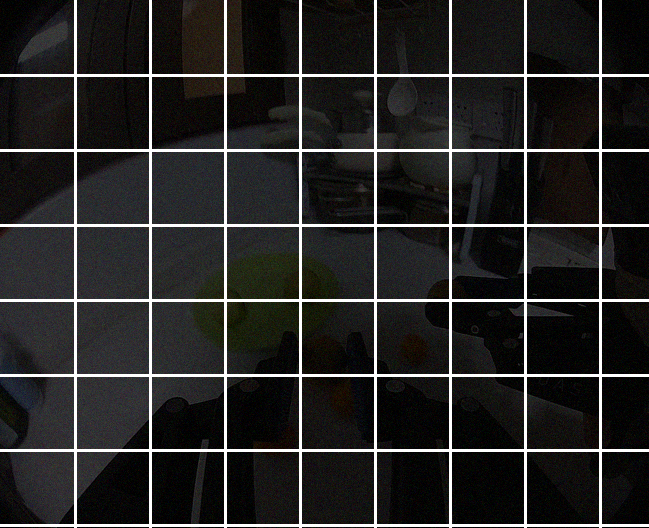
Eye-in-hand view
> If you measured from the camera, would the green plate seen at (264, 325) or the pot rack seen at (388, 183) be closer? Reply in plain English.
The green plate is in front.
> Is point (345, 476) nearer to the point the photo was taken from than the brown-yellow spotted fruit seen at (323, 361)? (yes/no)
No
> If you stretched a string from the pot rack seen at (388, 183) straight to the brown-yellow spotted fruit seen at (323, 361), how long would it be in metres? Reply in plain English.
~0.412 meters
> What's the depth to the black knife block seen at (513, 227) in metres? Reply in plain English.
Maybe 0.343 meters.
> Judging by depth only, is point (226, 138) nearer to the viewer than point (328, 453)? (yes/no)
No
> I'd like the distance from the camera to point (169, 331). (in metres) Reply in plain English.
It's about 0.324 meters away.
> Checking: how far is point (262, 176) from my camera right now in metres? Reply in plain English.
That's 0.519 meters.
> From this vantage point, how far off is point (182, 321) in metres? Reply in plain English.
Depth: 0.345 meters.
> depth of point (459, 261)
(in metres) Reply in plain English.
Around 0.442 meters.
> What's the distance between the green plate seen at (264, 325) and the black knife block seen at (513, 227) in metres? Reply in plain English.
Roughly 0.447 meters in a straight line.
